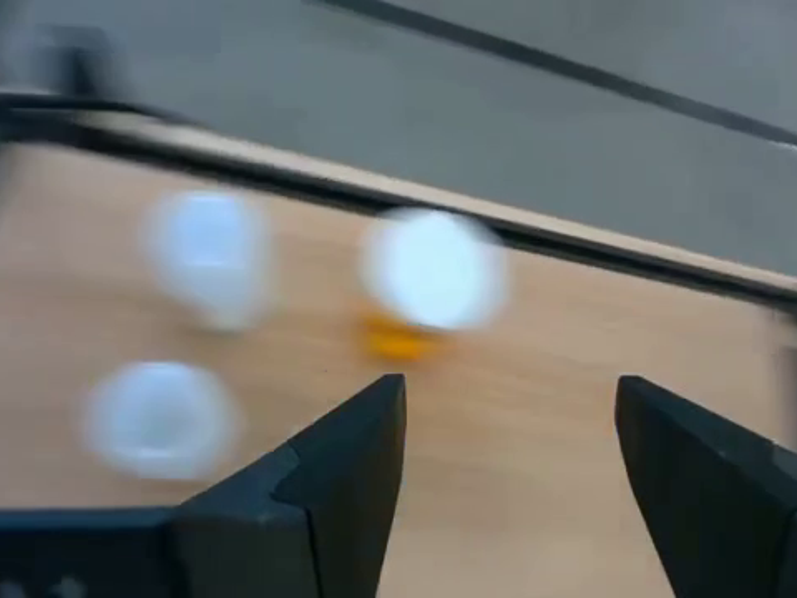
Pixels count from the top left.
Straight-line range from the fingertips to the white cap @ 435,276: 8.5 cm.
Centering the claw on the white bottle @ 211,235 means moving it 9.2 cm to the left and 1.7 cm up.
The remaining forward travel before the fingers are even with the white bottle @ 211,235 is 7.3 cm.
